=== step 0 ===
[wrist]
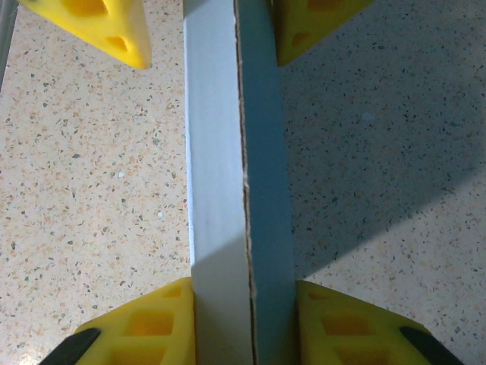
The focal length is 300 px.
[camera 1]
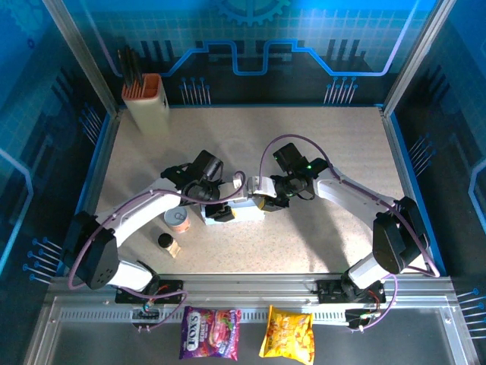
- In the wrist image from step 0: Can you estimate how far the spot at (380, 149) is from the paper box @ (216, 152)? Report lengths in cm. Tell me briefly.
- Approximately 19.1 cm.
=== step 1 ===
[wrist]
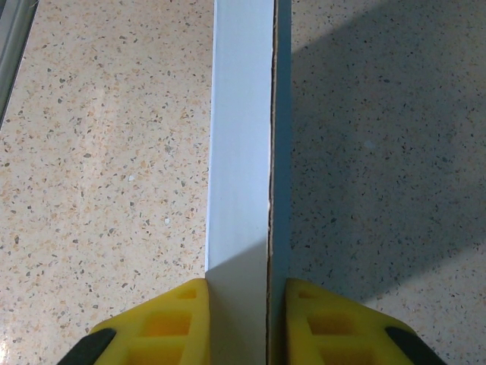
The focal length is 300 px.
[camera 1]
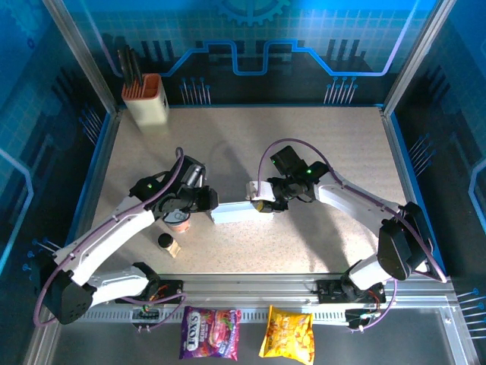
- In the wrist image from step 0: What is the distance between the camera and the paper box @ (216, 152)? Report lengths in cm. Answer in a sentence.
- I'd estimate 7.6 cm.
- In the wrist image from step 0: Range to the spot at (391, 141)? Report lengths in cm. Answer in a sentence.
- I'd estimate 23.1 cm.
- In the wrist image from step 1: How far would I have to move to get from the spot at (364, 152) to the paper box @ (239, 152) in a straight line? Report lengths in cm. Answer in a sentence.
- That's roughly 18.9 cm.
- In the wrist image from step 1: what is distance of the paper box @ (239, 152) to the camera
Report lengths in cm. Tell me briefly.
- Roughly 9.0 cm from the viewpoint.
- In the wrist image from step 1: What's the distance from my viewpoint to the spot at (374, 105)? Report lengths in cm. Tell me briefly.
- Close to 25.7 cm.
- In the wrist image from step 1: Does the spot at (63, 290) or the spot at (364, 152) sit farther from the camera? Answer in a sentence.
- The more distant is the spot at (364, 152).
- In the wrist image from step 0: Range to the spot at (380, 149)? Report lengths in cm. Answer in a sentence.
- I'd say 22.9 cm.
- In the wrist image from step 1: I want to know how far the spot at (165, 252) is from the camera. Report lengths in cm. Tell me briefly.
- About 21.3 cm.
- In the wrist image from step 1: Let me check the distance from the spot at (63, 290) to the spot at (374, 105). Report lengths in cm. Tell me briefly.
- About 28.1 cm.
